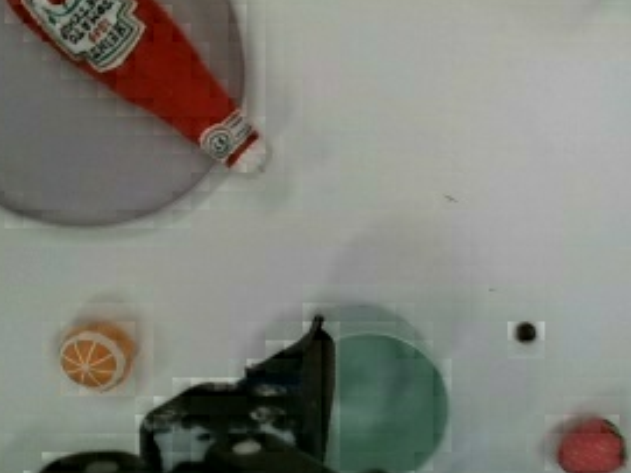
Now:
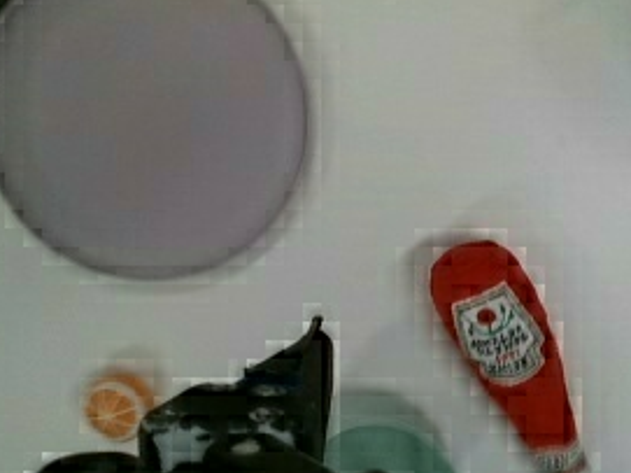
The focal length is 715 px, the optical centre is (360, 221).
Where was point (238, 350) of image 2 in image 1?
out of view
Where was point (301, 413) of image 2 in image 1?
on the gripper
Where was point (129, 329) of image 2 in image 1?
hidden
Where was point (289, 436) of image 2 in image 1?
on the gripper
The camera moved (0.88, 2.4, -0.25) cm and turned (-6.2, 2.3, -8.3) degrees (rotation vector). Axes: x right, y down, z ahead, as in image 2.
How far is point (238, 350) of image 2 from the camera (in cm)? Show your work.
Same point in image 1: out of view, so can't triangulate
Depth ≈ 54.2 cm
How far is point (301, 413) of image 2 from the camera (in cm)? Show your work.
Same point in image 1: it moves with the camera, so can't triangulate
Depth ≈ 11.5 cm
